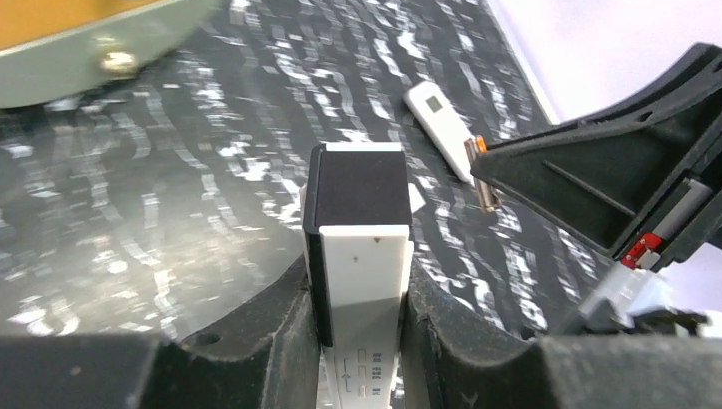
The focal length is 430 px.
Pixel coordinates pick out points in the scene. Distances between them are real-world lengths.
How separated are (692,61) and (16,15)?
1.068ft

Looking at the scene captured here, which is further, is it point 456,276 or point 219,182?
point 456,276

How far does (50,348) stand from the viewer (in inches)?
1.31

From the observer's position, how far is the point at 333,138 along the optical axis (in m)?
0.46

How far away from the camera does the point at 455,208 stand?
521 mm

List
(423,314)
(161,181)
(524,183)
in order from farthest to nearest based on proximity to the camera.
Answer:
(161,181) > (524,183) > (423,314)

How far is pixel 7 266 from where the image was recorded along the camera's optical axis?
10.92 inches

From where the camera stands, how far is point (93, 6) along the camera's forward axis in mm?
246

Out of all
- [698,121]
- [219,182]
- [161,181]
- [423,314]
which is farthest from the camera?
[219,182]

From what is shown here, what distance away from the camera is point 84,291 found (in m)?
0.29

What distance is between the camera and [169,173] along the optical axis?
0.35 meters

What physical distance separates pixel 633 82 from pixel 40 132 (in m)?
0.76

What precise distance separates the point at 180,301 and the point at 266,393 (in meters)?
0.29

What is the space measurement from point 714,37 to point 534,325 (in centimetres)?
46.7

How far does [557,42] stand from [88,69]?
0.71 metres

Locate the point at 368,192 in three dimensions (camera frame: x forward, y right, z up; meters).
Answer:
(0.095, 0.002, 0.003)

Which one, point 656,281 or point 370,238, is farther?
point 656,281

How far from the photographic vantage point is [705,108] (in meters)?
0.17

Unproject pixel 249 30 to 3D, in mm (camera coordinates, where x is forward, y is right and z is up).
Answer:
(441, -113, 177)

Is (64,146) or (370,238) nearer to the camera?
(370,238)

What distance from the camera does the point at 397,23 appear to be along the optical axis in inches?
22.63

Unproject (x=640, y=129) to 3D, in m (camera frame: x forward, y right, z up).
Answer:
(0.186, 0.123, 0.033)

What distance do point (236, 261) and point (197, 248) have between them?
0.03 meters
